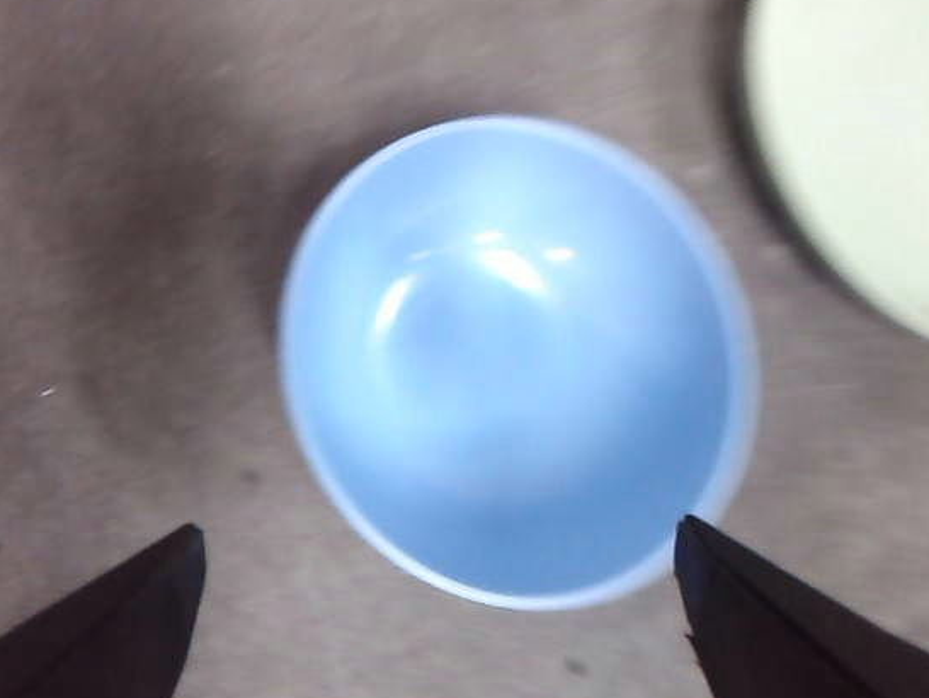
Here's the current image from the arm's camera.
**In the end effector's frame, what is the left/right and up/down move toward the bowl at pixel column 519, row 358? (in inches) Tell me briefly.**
Move 1.0 inches to the right and 0.9 inches down.

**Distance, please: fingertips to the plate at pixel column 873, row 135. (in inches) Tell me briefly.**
Something like 11.7 inches.

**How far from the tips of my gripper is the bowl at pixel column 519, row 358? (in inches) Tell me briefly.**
I'd put it at 5.8 inches.

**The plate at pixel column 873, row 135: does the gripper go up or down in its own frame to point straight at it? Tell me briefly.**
Go up.

